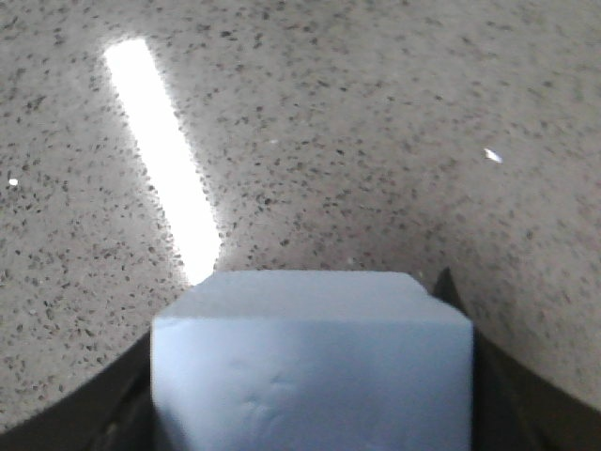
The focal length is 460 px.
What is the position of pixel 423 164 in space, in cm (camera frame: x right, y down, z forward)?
(5.2, -2.0, 19.0)

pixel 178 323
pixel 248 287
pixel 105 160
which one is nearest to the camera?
pixel 178 323

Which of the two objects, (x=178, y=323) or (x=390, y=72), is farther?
(x=390, y=72)

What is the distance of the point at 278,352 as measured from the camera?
8.2 cm

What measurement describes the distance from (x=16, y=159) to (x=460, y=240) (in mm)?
180

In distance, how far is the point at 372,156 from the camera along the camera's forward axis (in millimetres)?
188

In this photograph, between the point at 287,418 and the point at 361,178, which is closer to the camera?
the point at 287,418

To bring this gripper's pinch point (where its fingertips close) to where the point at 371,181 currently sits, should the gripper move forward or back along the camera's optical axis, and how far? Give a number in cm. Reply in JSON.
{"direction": "forward", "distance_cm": 7.2}

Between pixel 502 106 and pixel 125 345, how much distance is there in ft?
0.592

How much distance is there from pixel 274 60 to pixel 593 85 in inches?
5.22

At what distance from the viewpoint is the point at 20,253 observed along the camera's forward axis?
18.3cm

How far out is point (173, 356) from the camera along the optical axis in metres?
0.081

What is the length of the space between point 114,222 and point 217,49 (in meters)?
0.080

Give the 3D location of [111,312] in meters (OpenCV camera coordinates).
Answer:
(-0.074, 0.039, 0.184)

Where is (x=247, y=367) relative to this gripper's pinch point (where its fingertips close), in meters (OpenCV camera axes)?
(-0.012, -0.005, -0.035)

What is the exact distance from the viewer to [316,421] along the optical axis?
8.2cm

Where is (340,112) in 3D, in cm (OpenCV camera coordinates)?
(1.7, -4.2, 18.8)

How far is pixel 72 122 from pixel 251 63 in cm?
7.4

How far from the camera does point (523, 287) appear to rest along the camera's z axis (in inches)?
7.56

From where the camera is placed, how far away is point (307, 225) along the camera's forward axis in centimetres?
18.7

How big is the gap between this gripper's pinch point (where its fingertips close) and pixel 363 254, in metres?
0.077

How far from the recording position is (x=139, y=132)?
0.184m

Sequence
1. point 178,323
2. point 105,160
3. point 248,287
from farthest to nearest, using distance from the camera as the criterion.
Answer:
1. point 105,160
2. point 248,287
3. point 178,323

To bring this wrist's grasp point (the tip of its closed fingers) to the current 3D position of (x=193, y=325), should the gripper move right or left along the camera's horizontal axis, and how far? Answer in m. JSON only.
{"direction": "left", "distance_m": 0.021}

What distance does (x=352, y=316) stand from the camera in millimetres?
85

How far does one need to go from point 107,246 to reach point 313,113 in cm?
9.8
